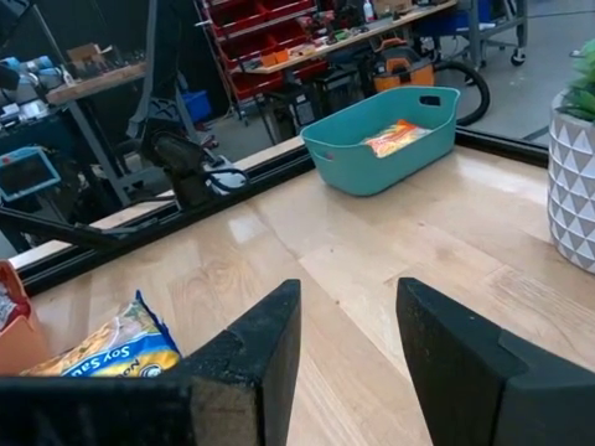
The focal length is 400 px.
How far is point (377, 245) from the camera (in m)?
0.423
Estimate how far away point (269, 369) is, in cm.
6.4
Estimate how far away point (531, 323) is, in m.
0.289
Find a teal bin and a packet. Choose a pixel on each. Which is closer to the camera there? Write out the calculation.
Teal bin: at (358, 172), depth ≈ 49.6 cm
Packet: at (129, 348), depth ≈ 31.9 cm
Depths: 31.9 < 49.6
Closer: packet
